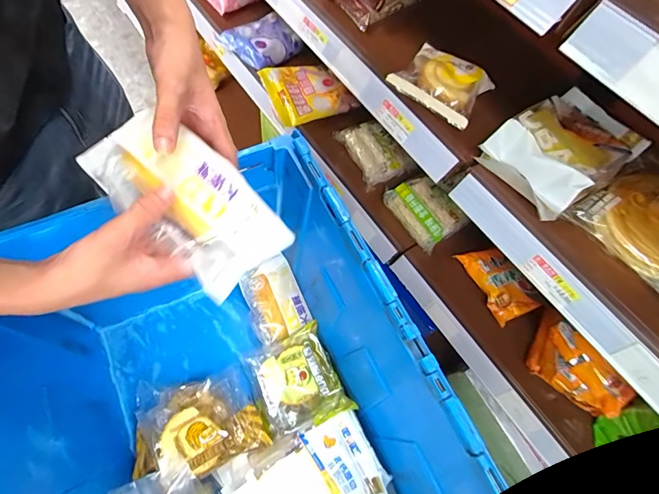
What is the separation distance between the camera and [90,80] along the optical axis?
0.524 meters

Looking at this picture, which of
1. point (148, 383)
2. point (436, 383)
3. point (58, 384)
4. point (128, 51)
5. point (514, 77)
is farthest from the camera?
point (128, 51)

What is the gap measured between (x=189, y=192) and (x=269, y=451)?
386mm

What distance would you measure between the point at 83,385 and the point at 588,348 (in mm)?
722

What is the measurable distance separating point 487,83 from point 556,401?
55.9 centimetres

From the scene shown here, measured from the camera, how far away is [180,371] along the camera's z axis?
62.5 cm

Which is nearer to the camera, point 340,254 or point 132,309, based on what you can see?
point 340,254

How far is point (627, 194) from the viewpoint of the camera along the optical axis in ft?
1.692

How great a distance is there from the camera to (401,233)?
814 millimetres

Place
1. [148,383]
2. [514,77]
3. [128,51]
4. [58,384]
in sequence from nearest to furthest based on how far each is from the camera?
[58,384]
[148,383]
[514,77]
[128,51]

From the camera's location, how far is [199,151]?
0.341 m

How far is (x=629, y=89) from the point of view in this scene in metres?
0.348

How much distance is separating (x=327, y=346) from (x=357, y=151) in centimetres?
41.0

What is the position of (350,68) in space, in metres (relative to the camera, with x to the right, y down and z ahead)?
(0.029, -0.269, 0.607)

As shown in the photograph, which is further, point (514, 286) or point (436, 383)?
point (514, 286)

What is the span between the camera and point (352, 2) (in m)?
0.628

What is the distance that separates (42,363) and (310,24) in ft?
2.020

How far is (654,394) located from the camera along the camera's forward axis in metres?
0.466

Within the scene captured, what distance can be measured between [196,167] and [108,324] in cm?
44.0

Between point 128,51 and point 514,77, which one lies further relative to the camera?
point 128,51

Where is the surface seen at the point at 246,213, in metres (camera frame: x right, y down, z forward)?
(-0.071, -0.028, 0.328)

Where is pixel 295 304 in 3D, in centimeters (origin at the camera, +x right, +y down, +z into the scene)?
(-5.7, 9.2, 63.9)

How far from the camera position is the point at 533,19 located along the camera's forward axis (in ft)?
1.184
